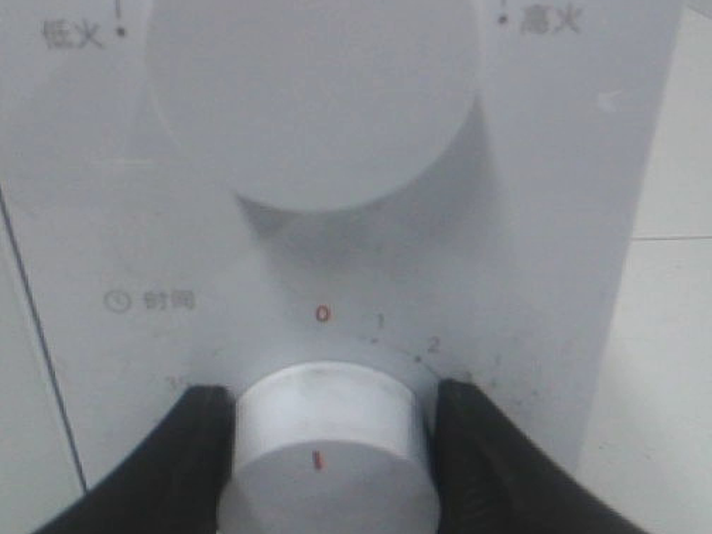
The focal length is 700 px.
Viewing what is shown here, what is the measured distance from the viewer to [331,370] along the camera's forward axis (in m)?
0.117

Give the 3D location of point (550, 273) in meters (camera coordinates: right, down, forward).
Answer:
(0.030, 0.001, 0.111)

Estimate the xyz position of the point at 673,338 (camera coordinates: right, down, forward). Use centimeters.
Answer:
(14.6, 3.3, 33.4)

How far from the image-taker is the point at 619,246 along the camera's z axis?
110mm

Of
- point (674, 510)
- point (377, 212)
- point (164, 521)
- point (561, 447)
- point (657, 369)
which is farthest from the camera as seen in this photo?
point (657, 369)

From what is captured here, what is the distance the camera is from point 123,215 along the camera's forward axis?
0.339 ft

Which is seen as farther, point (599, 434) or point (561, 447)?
point (599, 434)

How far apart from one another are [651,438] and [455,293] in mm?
204

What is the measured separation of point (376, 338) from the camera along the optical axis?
0.116 metres

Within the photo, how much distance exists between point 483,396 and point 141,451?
5.1cm

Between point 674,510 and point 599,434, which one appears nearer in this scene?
point 674,510

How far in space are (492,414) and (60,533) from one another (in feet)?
0.196

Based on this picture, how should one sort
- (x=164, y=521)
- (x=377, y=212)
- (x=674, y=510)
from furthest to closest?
(x=674, y=510) → (x=377, y=212) → (x=164, y=521)

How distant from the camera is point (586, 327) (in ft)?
0.385

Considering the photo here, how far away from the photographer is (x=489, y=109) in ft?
0.317

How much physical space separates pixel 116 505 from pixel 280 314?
0.137ft

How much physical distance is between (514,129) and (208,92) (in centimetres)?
4.4

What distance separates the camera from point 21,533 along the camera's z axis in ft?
0.457

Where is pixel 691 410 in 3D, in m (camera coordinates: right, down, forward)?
(0.135, 0.058, 0.294)

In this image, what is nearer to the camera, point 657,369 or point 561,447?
point 561,447

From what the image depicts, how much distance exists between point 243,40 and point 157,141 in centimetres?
2.9

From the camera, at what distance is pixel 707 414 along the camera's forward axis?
0.957 ft

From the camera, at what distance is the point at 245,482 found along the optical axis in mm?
109
